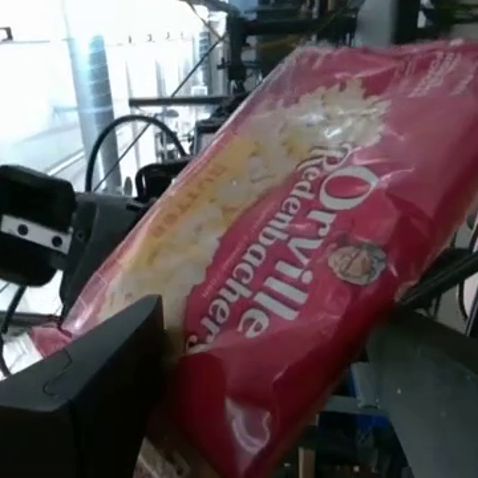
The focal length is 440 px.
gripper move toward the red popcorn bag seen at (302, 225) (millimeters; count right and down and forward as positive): (8, -22, 7)
